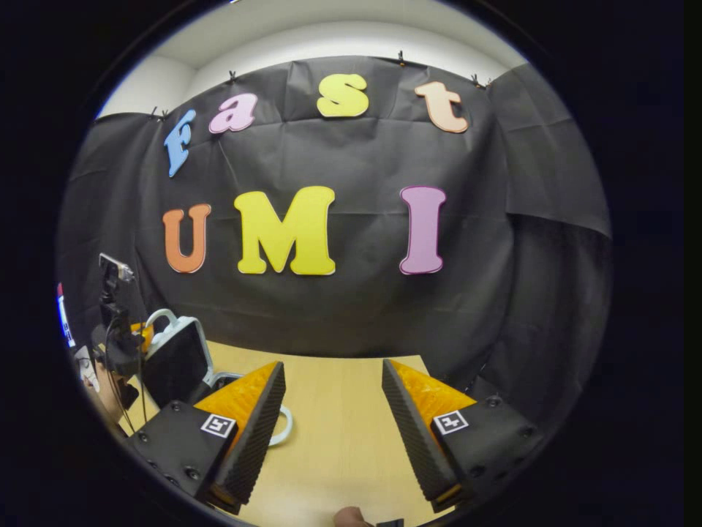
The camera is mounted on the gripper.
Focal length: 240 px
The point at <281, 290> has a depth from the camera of 780 millimeters.
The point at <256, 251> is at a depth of 770 millimeters.
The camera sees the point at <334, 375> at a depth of 716 millimeters.
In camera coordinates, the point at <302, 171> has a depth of 720 millimeters.
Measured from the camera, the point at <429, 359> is 844 millimeters away.
